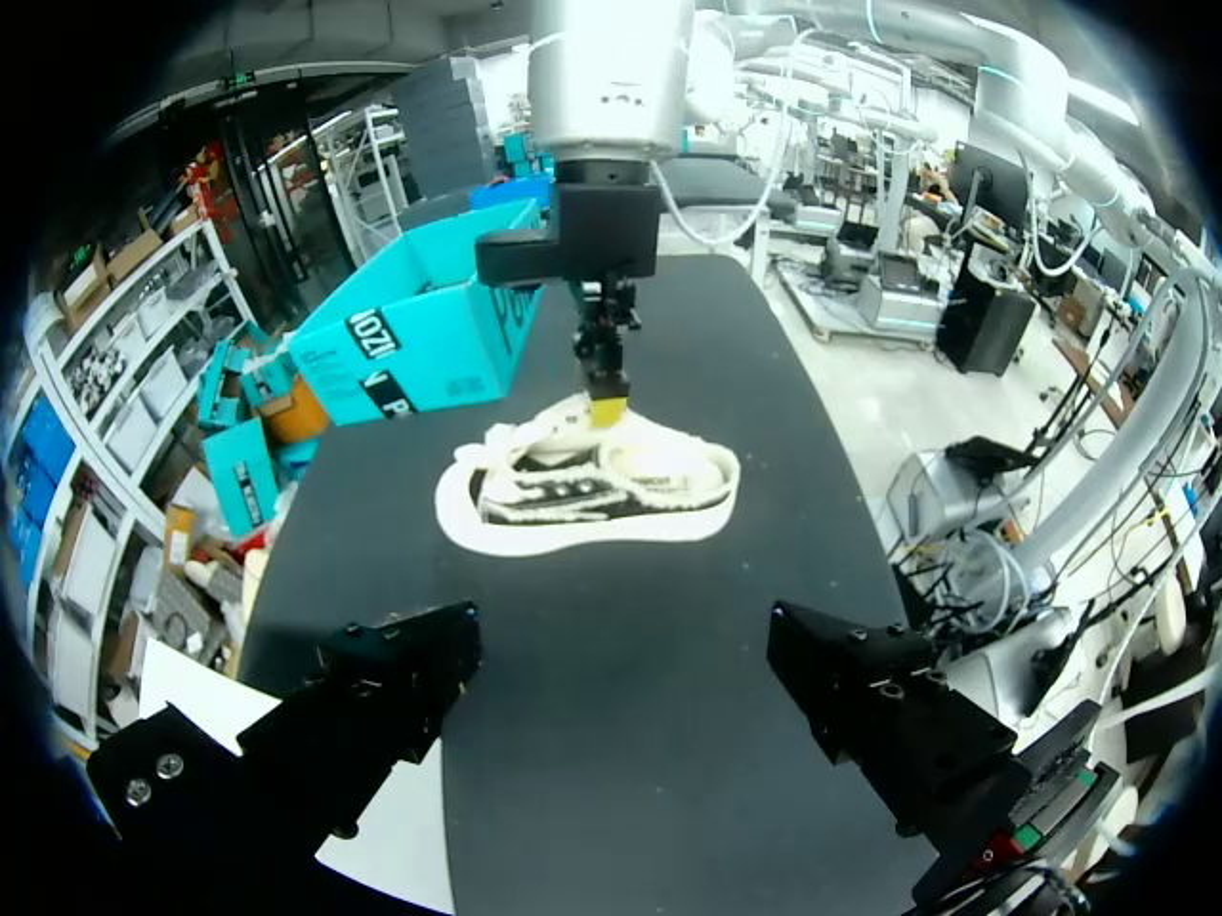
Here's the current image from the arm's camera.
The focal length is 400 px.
**If you crop this photo from the bottom edge upward, is the shoebox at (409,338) the last of the two to be cut away, compared with the sneaker?**
yes

**Suppose the image is cut down the middle and the two halves trade places. Would the shoebox then sit in the left-hand half?**
no

